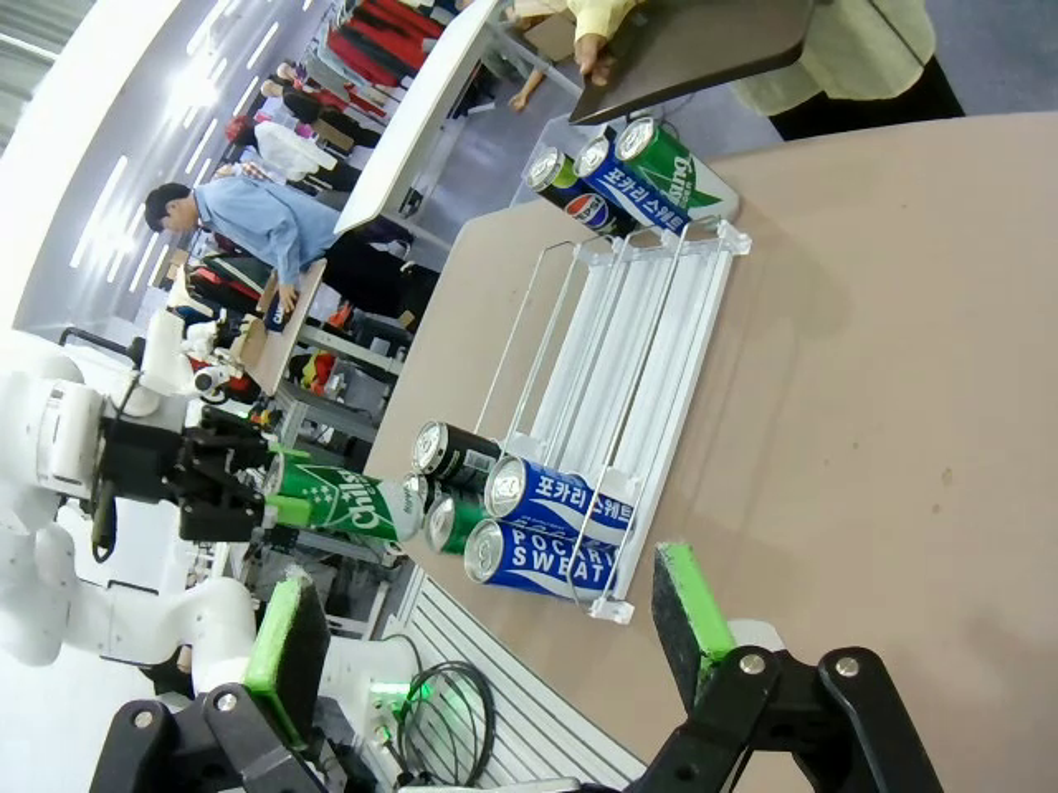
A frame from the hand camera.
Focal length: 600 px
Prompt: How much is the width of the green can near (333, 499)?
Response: roughly 2.1 inches

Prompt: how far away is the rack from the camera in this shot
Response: 24.4 inches, roughly.

